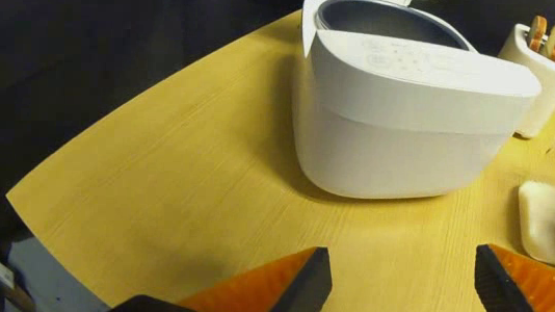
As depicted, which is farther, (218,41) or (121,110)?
(218,41)

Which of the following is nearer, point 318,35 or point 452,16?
point 318,35

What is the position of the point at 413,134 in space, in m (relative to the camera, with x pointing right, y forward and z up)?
(0.107, 0.248, 0.018)

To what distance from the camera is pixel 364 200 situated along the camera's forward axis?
1.171 feet

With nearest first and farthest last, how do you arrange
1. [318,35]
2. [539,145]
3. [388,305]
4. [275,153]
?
1. [318,35]
2. [388,305]
3. [275,153]
4. [539,145]

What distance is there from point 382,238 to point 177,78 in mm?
379

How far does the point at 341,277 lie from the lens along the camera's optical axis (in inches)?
11.35

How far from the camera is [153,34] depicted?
82.2 centimetres

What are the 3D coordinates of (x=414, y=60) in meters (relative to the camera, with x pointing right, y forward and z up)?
(0.099, 0.220, 0.080)

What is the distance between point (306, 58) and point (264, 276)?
0.21m

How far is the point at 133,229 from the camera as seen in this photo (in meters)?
0.30

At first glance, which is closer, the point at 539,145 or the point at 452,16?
the point at 539,145

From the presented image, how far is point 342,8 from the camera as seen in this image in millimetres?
396

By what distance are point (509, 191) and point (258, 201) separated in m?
0.33

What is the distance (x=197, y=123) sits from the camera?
42.0cm

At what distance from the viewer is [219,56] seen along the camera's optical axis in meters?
0.54

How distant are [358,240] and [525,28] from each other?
561 millimetres

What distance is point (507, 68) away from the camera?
0.751 feet

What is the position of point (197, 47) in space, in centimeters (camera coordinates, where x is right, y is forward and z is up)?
(-25.1, 91.2, 33.7)

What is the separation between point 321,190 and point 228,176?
10.4cm

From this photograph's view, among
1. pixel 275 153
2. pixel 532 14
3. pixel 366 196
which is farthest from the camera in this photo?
pixel 532 14

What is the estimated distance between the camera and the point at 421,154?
0.27 m

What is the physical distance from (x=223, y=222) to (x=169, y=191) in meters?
0.07
